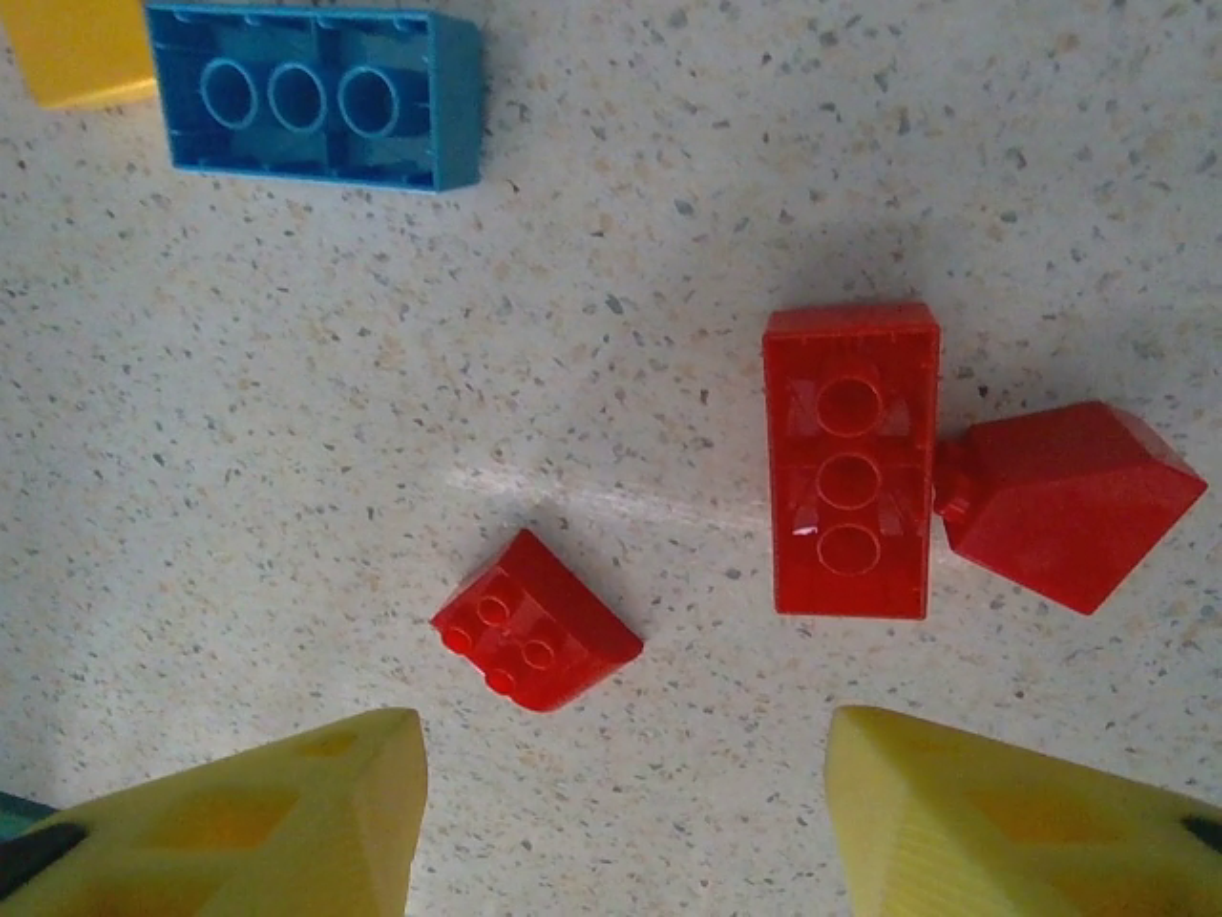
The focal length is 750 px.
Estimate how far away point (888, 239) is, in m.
0.15
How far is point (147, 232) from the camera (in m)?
0.20
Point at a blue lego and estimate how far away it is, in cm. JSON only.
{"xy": [354, 96], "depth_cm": 14.5}
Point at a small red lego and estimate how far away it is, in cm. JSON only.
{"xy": [541, 639], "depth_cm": 18.9}
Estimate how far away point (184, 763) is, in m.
0.29
